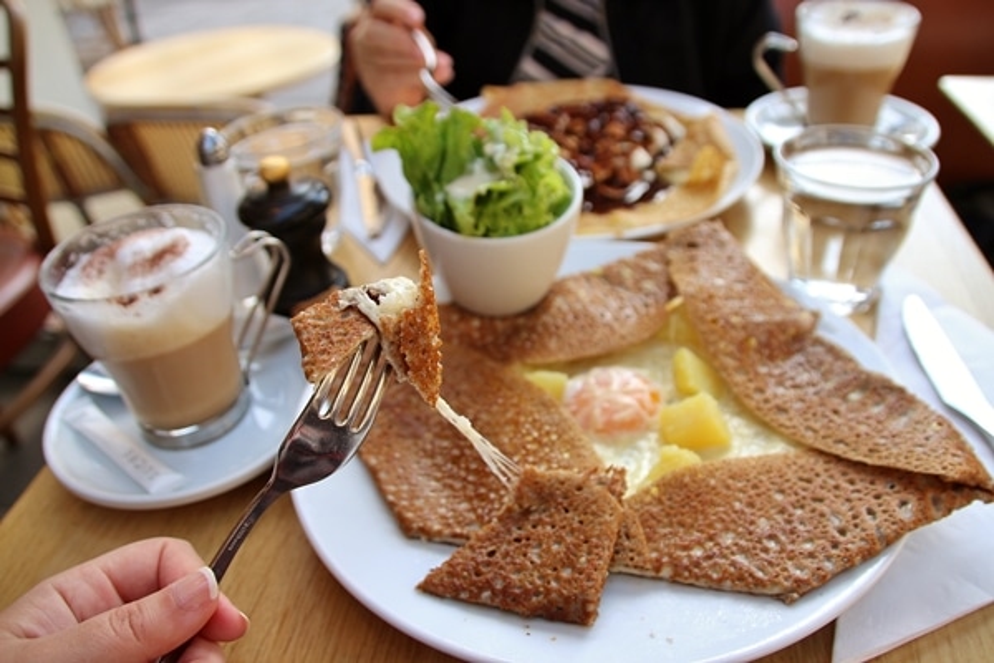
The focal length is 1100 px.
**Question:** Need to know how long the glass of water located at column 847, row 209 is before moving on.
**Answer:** 94mm

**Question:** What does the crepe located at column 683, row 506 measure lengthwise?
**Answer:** 253mm

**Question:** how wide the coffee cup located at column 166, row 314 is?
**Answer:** 99mm

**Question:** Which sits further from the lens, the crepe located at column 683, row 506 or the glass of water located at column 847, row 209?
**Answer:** The glass of water

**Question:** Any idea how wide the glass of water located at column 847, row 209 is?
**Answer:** 67mm

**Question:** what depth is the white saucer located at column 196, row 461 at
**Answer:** 501mm

